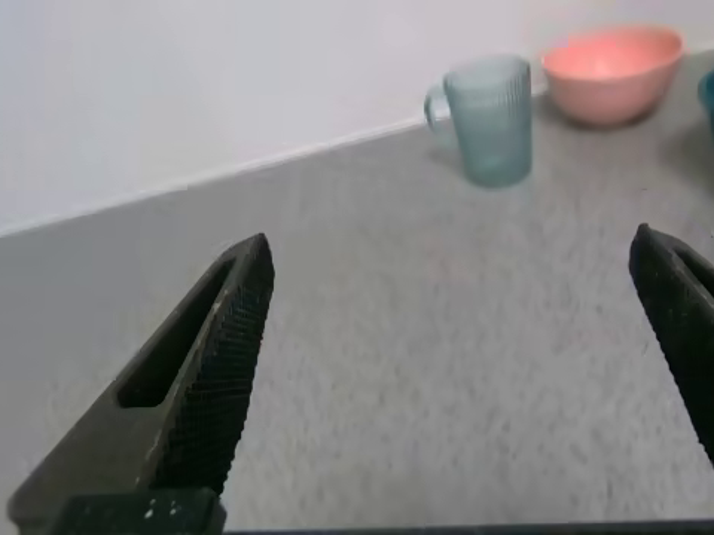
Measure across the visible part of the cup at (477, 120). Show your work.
True span ≈ 13.7 cm
Endpoints: (476, 62), (479, 185)
Apparent span = √((479 - 476)² + (185 - 62)²) = 123 px
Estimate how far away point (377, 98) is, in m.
0.656
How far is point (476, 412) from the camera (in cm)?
31.5
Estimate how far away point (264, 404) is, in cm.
36.0
